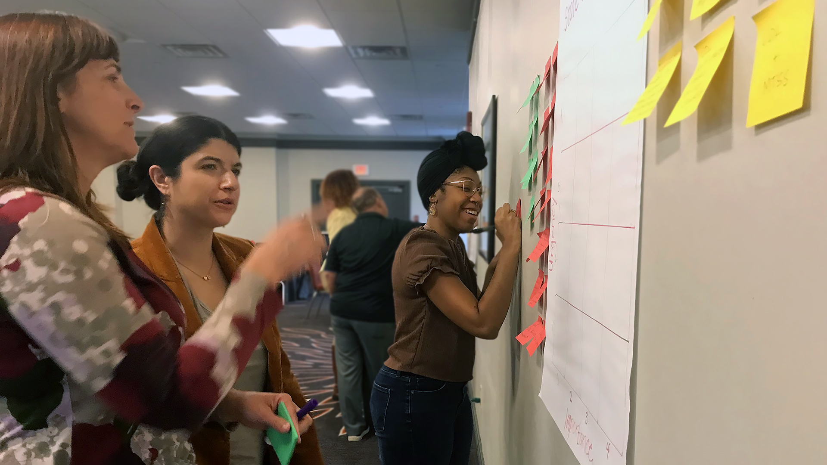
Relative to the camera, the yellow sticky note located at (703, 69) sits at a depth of 390 millimetres.
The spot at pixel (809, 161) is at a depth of 343 millimetres.
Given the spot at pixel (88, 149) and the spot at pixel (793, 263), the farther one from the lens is the spot at pixel (88, 149).
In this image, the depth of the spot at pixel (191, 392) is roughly 500 millimetres.
